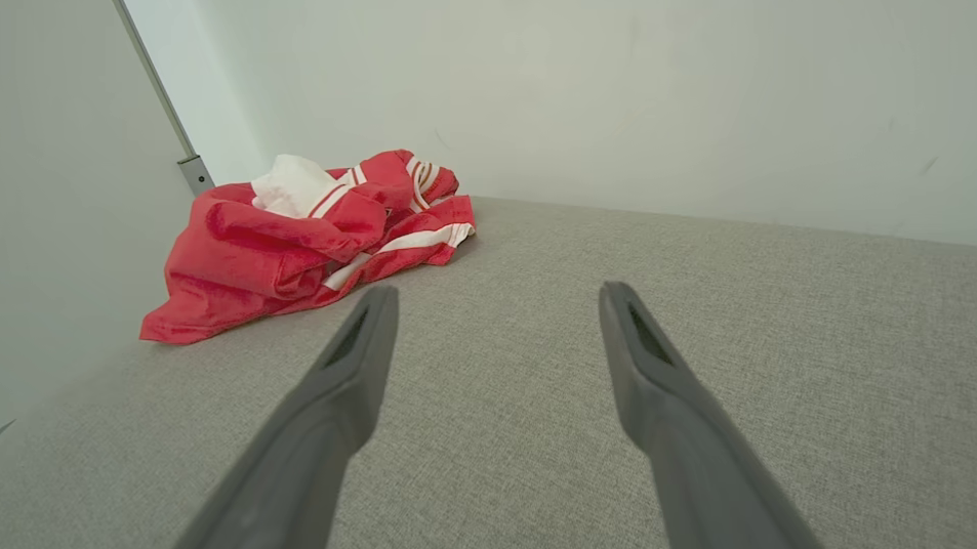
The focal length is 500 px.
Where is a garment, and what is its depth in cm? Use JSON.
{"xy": [308, 233], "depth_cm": 36.0}
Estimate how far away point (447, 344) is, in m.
0.294
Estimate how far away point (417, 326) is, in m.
0.318
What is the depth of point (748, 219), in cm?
51.9
